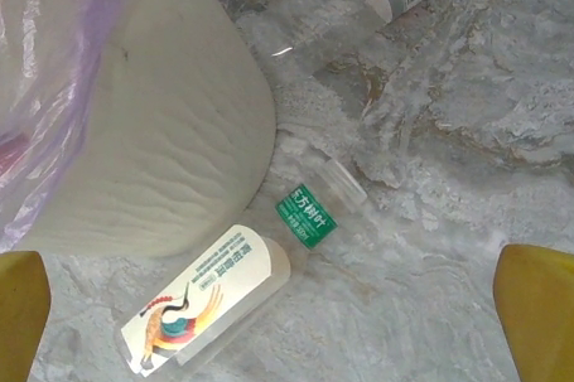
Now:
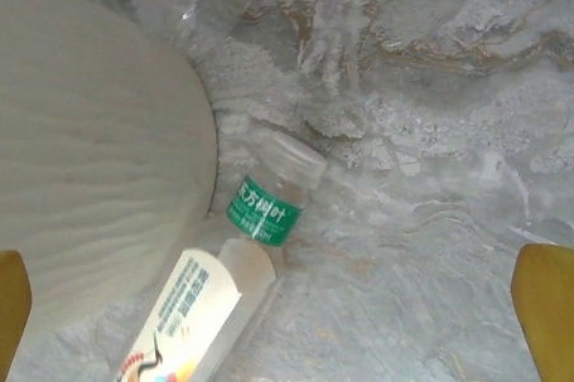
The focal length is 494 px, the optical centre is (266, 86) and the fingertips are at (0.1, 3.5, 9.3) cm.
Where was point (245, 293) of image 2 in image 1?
[274, 275]
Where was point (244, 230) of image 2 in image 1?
[288, 224]
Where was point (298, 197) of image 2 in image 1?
[338, 214]
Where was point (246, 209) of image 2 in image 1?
[295, 209]
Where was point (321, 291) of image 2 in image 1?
[325, 302]
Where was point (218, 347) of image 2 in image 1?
[234, 315]
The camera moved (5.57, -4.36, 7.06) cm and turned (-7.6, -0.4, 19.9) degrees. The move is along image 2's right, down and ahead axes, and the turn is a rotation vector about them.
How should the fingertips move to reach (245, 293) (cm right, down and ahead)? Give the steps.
Same point in image 1: (274, 275)
Lens distortion: small
Corrected for the turn = (274, 275) rotated by (7.6, 0.4, -19.9) degrees = (327, 191)
Shift in y = 191 − 293 = -102 px
Pixels from centre = 191 − 86 = 105 px
Depth = (focal length × move down − pixels from centre × move ahead) ÷ shift = (494 × (-4.36) − 105 × 7.06) ÷ (-102) = (-2153.84 − 741.3) ÷ (-102) = -2895.14 ÷ (-102) = 28.4 cm
Right of the camera = (x − centre x) × depth ÷ focal length = (245 − 266) × 28.4 ÷ 494 = -1.2 cm
Down from the camera = (y − centre y) × depth ÷ focal length = (293 − 86) × 28.4 ÷ 494 = 11.9 cm
From the fingertips = (right, down, depth) − fingertips = (-1.2, 11.9, 28.4) − (0.1, 3.5, 9.3) = (-1.3, 8.4, 19.1) cm
Between the fingers? no
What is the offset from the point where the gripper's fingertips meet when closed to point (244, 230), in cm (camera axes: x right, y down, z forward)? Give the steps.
Same point in image 1: (288, 224)
Lens distortion: small
Corrected for the turn = (288, 224) rotated by (7.6, 0.4, -19.9) degrees = (324, 141)
Shift in y = 141 − 230 = -89 px
Pixels from centre = 141 − 86 = 55 px
Depth = (focal length × move down − pixels from centre × move ahead) ÷ shift = (494 × (-4.36) − 55 × 7.06) ÷ (-89) = (-2153.84 − 388.3) ÷ (-89) = -2542.14 ÷ (-89) = 28.6 cm
Right of the camera = (x − centre x) × depth ÷ focal length = (244 − 266) × 28.6 ÷ 494 = -1.3 cm
Down from the camera = (y − centre y) × depth ÷ focal length = (230 − 86) × 28.6 ÷ 494 = 8.3 cm
From the fingertips = (right, down, depth) − fingertips = (-1.3, 8.3, 28.6) − (0.1, 3.5, 9.3) = (-1.4, 4.8, 19.3) cm
Between the fingers? no
